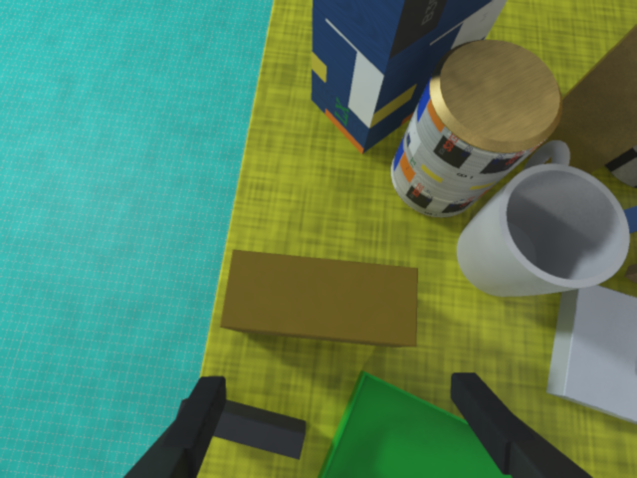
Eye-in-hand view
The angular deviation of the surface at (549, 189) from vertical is 3°.
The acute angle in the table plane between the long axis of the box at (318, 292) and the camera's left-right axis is 6°.
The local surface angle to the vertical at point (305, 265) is 90°.
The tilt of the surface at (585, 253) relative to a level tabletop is 87°.
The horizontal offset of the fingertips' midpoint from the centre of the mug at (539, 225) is 6.3 in.
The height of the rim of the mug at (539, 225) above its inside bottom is 2.9 in.
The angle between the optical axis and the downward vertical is 17°.
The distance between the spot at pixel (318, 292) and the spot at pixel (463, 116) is 4.9 in.
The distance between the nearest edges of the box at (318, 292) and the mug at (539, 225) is 1.9 in.
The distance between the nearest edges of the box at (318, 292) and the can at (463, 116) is 2.4 in.
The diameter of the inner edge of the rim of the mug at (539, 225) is 2.6 in.
